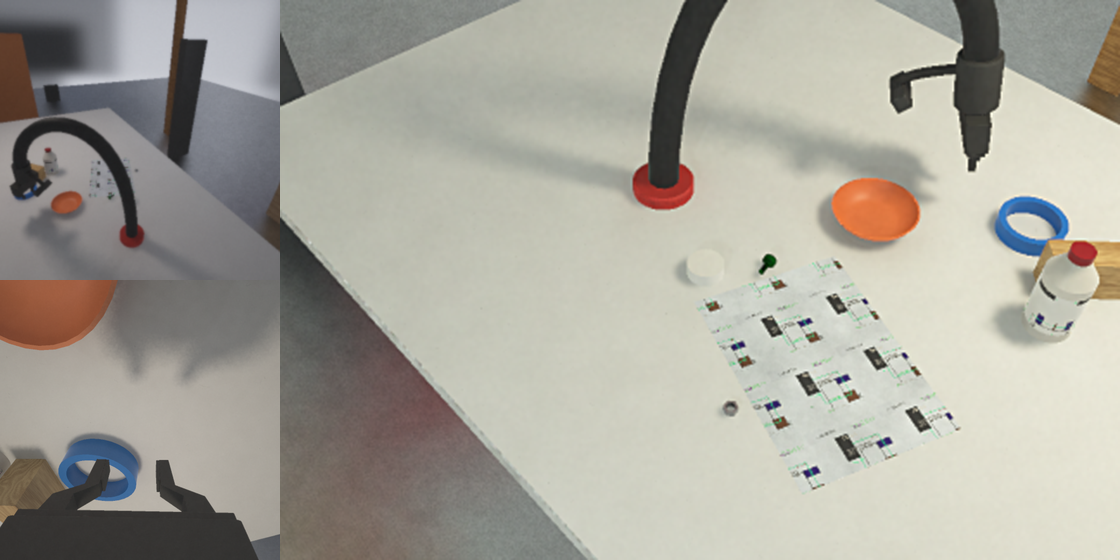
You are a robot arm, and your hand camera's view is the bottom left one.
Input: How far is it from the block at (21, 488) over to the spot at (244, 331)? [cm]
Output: Approx. 27.0 centimeters
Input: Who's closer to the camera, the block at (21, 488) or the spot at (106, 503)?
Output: The block at (21, 488)
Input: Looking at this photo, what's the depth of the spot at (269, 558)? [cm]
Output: Approx. 195.9 centimeters
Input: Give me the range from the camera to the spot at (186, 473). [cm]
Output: Approx. 24.1 centimeters
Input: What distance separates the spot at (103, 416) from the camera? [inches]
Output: Approx. 7.8 inches
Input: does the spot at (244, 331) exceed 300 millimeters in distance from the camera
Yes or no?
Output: No
